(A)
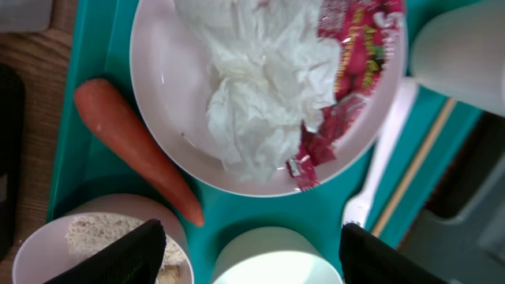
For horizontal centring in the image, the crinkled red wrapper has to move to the left.
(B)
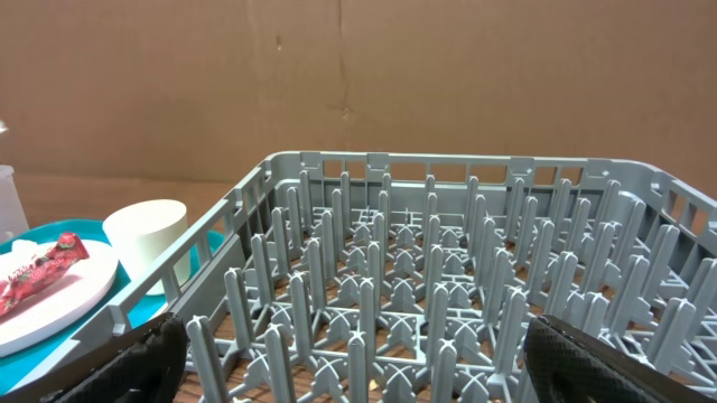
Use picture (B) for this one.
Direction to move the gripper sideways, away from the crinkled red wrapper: right.
